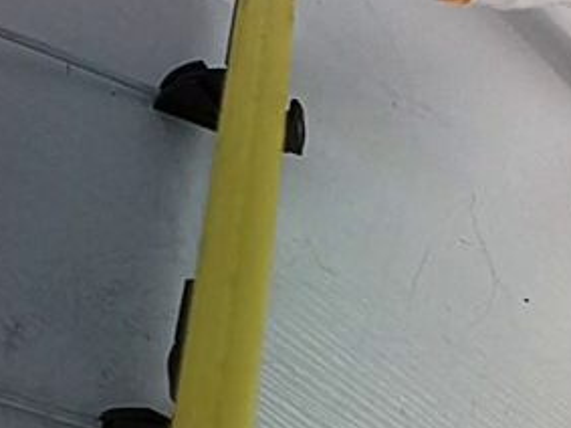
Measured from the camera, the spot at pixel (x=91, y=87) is 30.4 cm away.
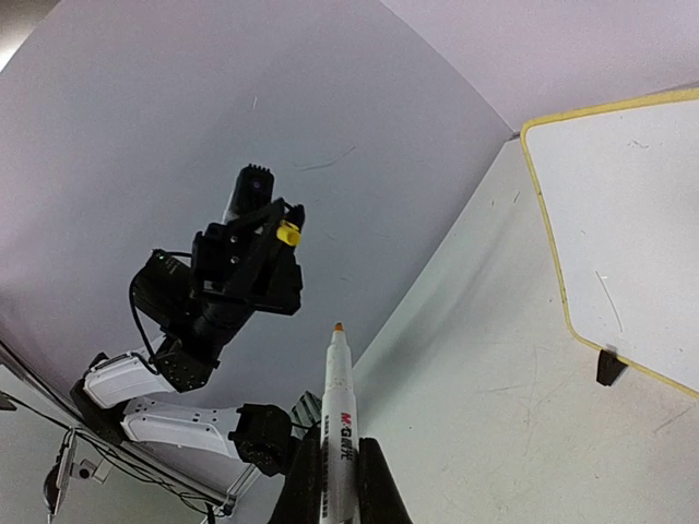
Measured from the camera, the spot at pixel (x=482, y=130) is 79.2 cm away.
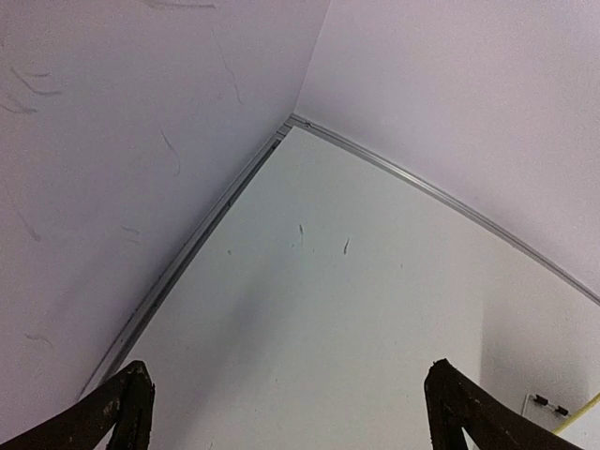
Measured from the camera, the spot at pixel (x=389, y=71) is 47.4 cm away.
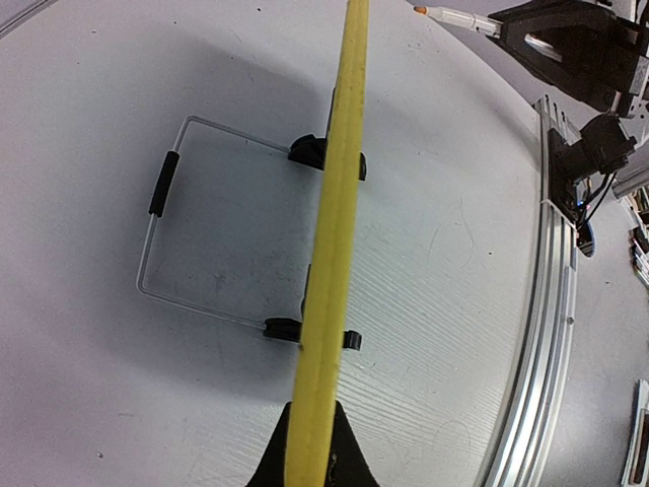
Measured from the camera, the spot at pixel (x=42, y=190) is 21.3 cm away.
